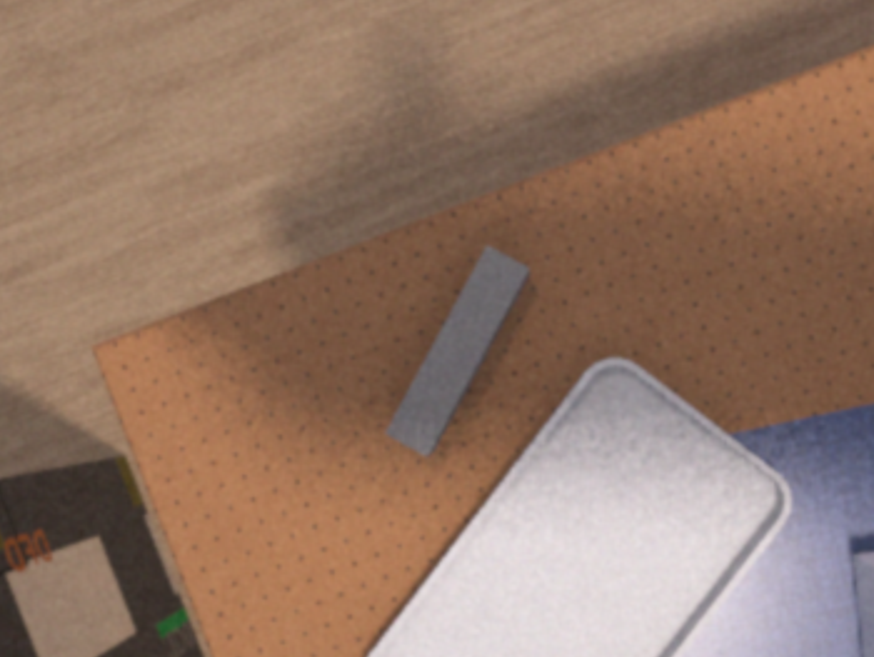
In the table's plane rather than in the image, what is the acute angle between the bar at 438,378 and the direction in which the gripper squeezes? 62°
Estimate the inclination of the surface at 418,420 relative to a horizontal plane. 0°
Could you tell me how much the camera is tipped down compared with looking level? 83°
